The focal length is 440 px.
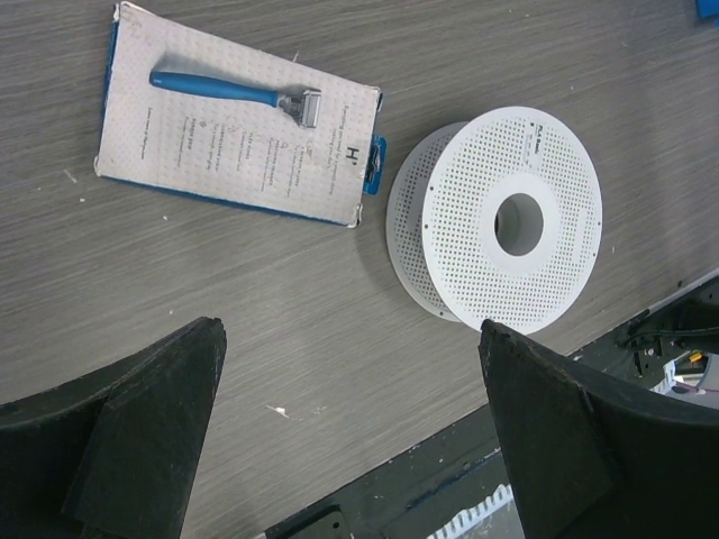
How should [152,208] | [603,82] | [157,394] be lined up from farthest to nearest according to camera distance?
[603,82], [152,208], [157,394]

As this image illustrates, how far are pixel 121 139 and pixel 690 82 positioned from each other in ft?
2.11

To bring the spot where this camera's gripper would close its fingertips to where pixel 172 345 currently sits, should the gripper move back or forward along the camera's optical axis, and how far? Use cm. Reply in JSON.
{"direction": "back", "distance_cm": 3.7}

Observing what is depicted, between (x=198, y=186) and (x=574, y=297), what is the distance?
0.34 meters

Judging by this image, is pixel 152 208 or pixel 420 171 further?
pixel 420 171

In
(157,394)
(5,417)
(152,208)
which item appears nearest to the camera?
(5,417)

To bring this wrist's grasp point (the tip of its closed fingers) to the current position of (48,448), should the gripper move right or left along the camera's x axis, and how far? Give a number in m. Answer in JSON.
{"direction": "left", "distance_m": 0.042}

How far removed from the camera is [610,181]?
20.05 inches

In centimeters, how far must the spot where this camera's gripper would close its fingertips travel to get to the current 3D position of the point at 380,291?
26.2

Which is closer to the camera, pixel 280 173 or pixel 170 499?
pixel 170 499

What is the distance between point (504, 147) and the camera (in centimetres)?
36.6

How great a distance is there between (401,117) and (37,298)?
322mm

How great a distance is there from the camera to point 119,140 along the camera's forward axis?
288mm

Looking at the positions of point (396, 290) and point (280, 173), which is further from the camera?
point (396, 290)

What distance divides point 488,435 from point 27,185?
473 mm

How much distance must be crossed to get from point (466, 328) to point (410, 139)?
19.6 cm

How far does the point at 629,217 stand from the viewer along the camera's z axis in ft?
1.73

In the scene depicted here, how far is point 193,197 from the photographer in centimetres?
32.0

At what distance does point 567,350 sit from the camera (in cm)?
51.3

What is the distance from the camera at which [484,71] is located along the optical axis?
428mm

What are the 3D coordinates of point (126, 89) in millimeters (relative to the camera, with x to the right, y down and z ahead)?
(-154, -120, 286)

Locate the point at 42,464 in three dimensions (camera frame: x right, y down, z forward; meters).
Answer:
(-0.046, 0.028, 0.063)

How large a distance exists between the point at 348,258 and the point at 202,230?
0.411 feet

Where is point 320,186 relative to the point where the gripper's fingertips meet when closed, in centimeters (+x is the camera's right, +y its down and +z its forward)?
(-2.8, -8.4, 19.4)

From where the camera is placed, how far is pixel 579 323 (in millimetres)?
514

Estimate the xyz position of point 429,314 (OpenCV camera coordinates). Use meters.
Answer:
(0.068, 0.042, 0.435)

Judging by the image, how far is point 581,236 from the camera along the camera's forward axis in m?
0.41
